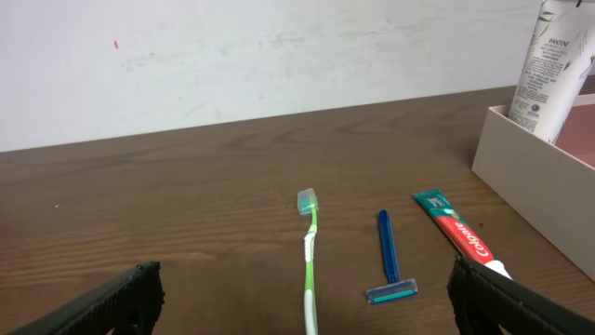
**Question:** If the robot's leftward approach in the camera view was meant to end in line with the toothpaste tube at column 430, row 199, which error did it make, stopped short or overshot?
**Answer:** overshot

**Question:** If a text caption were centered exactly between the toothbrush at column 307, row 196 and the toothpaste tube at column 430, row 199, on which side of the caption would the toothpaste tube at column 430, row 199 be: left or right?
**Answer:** right

